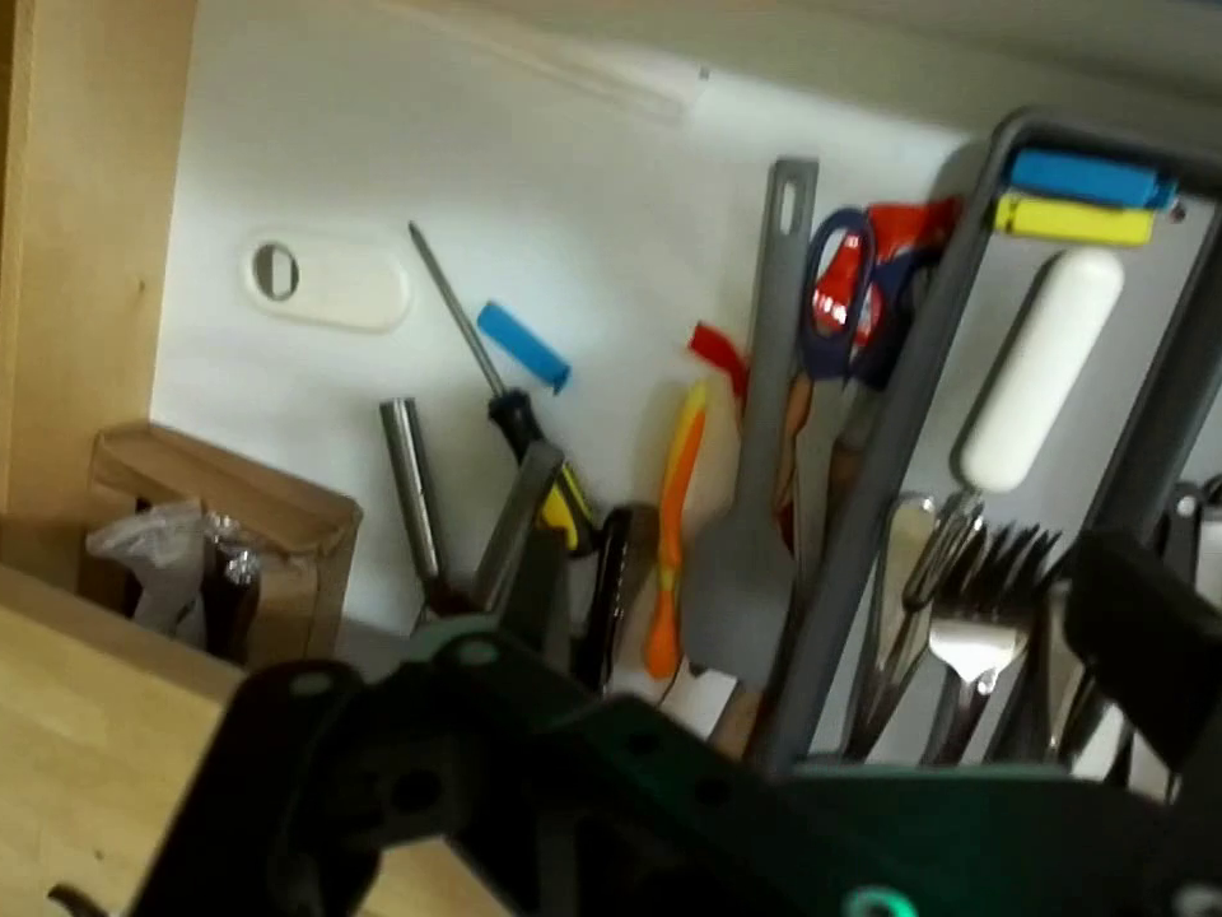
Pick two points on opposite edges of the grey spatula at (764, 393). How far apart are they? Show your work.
Physical span ≈ 25.4 cm
Edges: (723, 672), (799, 161)
Apparent span = √((799 − 723)² + (672 − 161)²) = 517 px
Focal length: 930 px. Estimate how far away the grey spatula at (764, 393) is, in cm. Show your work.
Depth = focal length × physical span / apparent span = 930 × 25.4 / 517 = 45.7 cm
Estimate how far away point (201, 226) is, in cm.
52.8
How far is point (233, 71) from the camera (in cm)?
50.0
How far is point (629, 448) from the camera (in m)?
0.491
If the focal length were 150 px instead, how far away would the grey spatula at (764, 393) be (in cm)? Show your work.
Depth = focal length × physical span / apparent span = 150 × 25.4 / 517 = 7.4 cm
